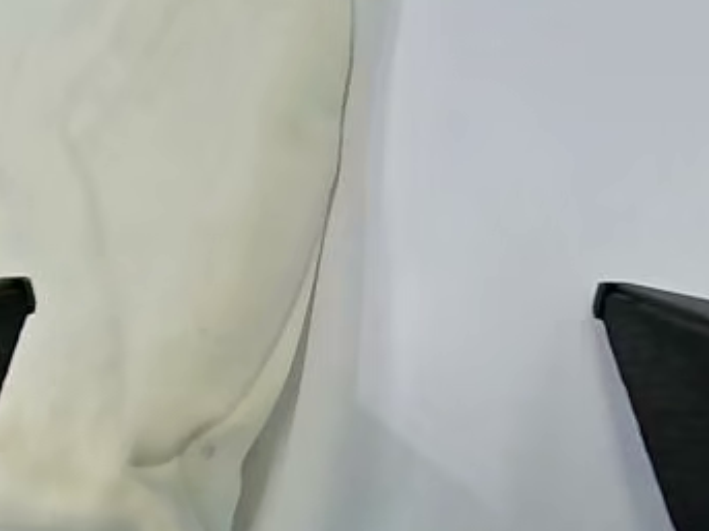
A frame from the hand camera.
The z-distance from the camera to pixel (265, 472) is 12.7 cm.
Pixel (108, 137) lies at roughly 18.7 cm from the camera.
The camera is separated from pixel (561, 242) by 11.6 cm.
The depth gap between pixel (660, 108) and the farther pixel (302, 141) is 3.1 cm.
